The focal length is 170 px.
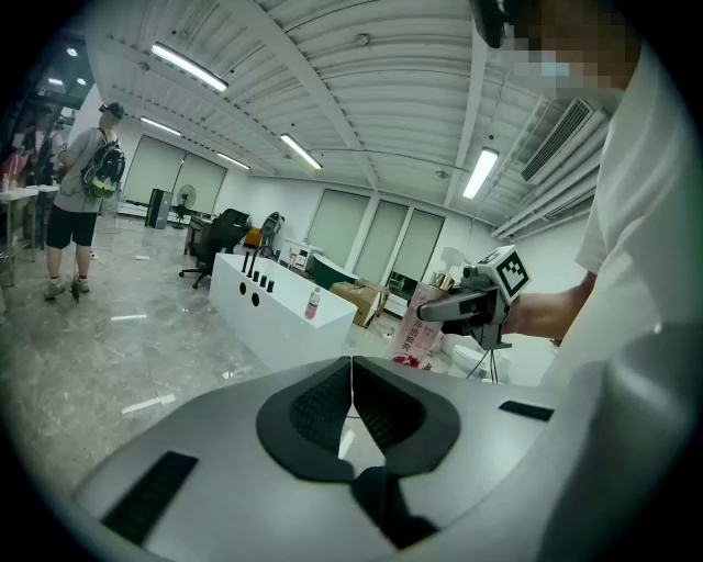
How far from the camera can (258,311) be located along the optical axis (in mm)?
1170

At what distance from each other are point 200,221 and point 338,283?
2.282 metres

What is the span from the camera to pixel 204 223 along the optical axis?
1610 millimetres

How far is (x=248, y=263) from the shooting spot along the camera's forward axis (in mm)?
1752

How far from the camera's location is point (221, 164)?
4163 mm

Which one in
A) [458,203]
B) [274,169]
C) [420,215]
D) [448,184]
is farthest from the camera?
[274,169]

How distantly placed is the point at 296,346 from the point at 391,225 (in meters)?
3.565

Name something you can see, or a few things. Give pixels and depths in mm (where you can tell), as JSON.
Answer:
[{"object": "bathtub", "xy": [274, 312], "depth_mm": 1093}, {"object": "person", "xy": [76, 199]}, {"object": "held bottle", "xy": [420, 328], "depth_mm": 249}]

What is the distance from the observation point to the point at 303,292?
142.3 cm

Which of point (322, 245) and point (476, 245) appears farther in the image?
point (322, 245)

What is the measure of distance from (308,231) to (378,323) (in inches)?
125.58

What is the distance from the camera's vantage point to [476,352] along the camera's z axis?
5.631 ft

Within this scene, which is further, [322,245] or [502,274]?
[322,245]

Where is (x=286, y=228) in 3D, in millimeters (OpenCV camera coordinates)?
(-1965, -1538, 4740)

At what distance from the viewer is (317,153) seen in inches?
124.20

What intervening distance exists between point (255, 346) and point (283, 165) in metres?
5.229

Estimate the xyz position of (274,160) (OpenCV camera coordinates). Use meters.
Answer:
(-2.295, -3.555, 4.082)

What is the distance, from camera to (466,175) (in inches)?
81.83
